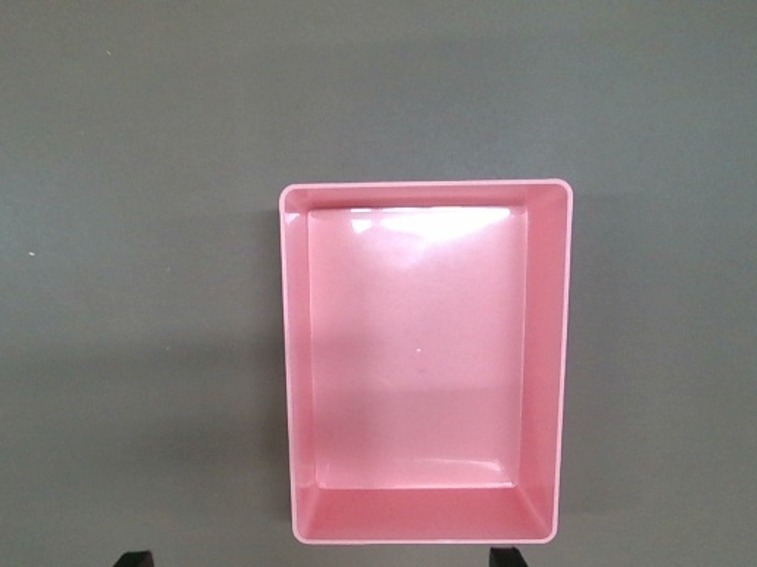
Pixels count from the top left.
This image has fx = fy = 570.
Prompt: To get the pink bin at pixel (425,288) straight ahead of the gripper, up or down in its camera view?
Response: Up

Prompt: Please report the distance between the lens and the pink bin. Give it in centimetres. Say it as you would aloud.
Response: Fifty-seven centimetres

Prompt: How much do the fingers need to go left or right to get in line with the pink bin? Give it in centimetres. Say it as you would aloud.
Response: Right by eight centimetres

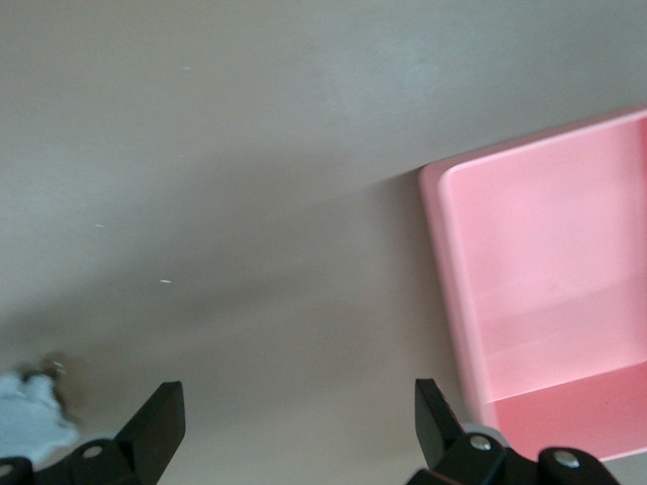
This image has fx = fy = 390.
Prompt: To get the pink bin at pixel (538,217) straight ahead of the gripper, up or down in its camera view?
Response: Up

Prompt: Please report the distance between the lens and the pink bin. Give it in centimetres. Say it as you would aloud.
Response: Forty-one centimetres

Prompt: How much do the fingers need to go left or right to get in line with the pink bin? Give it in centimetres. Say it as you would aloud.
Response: Right by twenty-four centimetres

